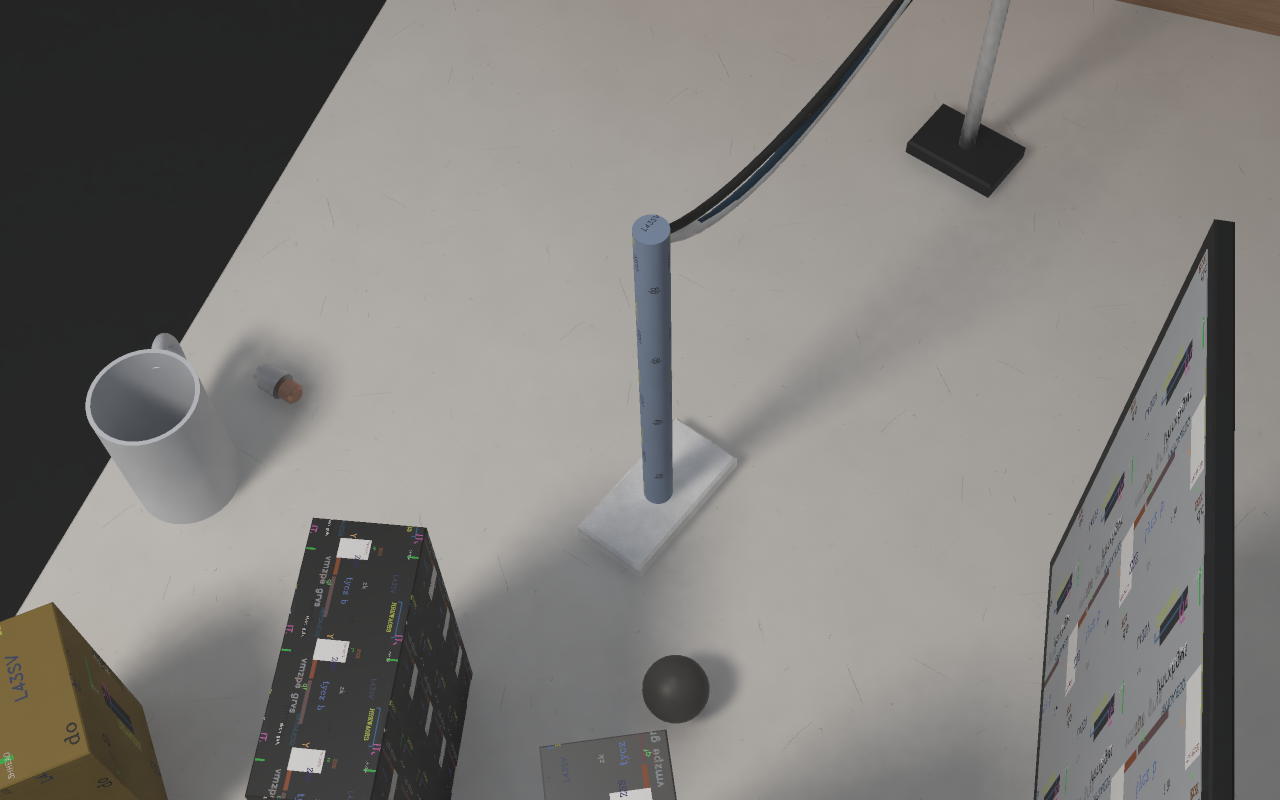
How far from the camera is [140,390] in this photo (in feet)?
3.39

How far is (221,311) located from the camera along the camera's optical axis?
115.4 cm

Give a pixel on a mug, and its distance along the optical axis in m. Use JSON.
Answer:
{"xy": [177, 459], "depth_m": 0.993}

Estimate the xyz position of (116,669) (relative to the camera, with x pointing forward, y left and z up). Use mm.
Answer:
(1005, 345, -178)

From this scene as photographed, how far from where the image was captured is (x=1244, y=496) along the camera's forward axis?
1.05 meters

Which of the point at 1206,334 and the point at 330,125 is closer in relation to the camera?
the point at 1206,334

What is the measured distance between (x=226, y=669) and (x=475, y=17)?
1.987 feet

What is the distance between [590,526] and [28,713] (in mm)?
376

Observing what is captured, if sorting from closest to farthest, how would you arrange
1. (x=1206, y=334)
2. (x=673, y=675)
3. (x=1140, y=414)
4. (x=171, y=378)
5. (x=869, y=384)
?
1. (x=1206, y=334)
2. (x=1140, y=414)
3. (x=673, y=675)
4. (x=171, y=378)
5. (x=869, y=384)

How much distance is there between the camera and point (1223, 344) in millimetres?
572

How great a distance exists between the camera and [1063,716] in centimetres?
75.2

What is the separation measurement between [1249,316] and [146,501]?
0.81 meters

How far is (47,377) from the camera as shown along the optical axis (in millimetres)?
1861

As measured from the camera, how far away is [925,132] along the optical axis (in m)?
1.21

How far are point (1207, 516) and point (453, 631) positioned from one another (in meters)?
0.50

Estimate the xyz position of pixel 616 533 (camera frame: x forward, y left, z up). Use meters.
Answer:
(1.032, 0.016, -0.090)

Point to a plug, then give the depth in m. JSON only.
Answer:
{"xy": [277, 383], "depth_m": 1.097}

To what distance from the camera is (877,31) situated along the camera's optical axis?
2.967ft

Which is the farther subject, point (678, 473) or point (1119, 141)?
point (1119, 141)
